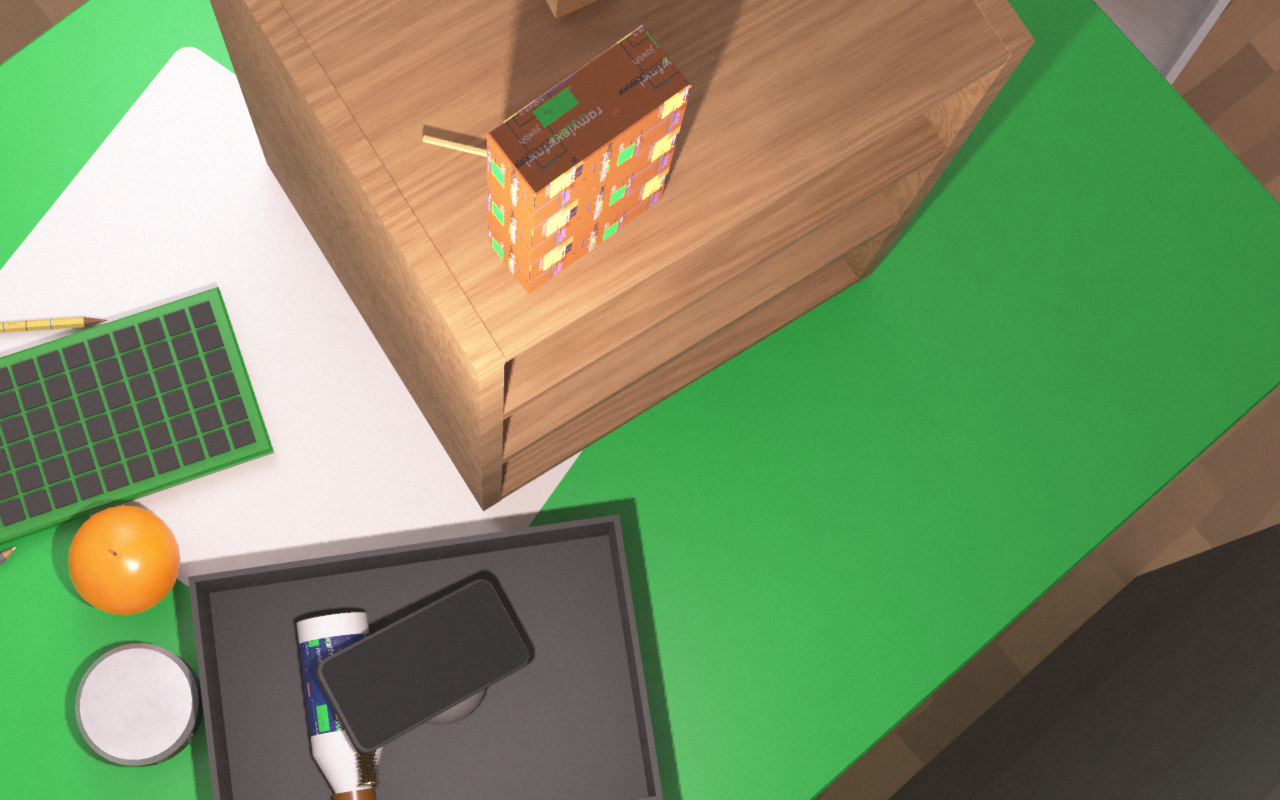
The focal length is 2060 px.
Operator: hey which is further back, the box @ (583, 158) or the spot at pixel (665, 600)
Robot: the spot at pixel (665, 600)
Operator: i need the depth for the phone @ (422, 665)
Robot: 4.6 feet
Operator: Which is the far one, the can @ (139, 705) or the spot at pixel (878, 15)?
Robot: the can @ (139, 705)
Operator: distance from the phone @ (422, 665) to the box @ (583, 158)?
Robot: 2.0 feet
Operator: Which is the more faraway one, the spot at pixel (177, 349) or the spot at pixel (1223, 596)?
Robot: the spot at pixel (1223, 596)
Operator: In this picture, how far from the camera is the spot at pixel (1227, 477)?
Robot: 8.3 feet
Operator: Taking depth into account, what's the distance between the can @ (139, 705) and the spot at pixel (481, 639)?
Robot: 0.8 feet
